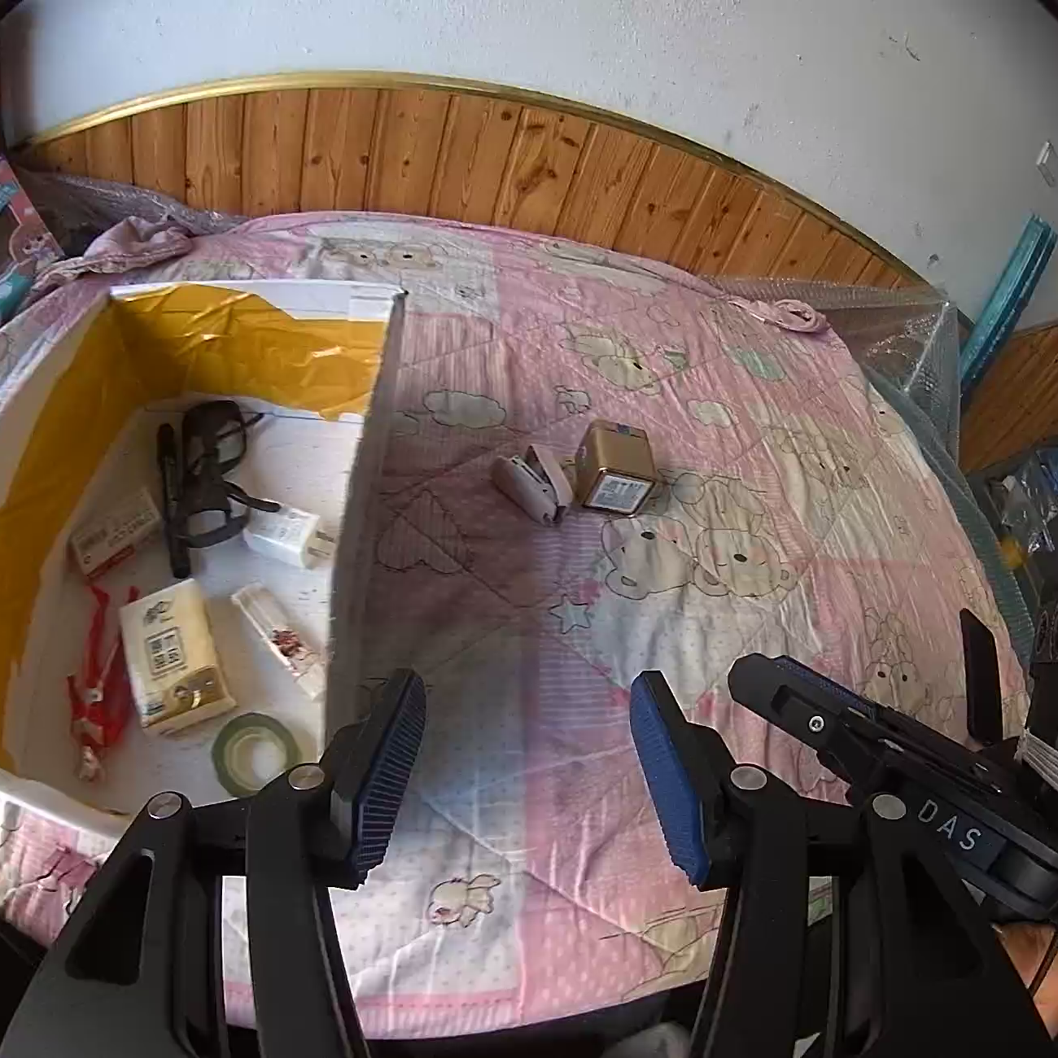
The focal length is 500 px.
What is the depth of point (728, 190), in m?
0.555
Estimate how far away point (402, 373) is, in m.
0.403
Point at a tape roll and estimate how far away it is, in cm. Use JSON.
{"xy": [252, 751], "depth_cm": 21.8}
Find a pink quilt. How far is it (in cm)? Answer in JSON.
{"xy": [800, 526], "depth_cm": 43.0}
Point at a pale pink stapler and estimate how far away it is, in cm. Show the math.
Location: (533, 479)
Endpoints: (510, 457), (567, 509)
Size in the image = √((567 − 510)² + (509 − 457)²) = 77 px
True size ≈ 5.6 cm
Depth = focal length × true size ÷ size in the image = 500 × 5.6 ÷ 77 = 36.4 cm
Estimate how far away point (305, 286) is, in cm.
26.0
